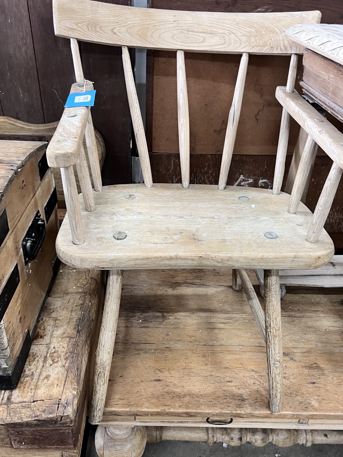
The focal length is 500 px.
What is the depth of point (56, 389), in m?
1.024
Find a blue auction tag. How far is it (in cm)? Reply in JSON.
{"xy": [81, 99], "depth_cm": 107.0}
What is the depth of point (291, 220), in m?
1.159
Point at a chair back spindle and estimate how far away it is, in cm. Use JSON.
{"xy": [89, 121], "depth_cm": 118.0}
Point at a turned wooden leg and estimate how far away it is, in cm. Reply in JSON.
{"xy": [105, 345], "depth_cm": 109.1}
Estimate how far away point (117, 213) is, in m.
1.161
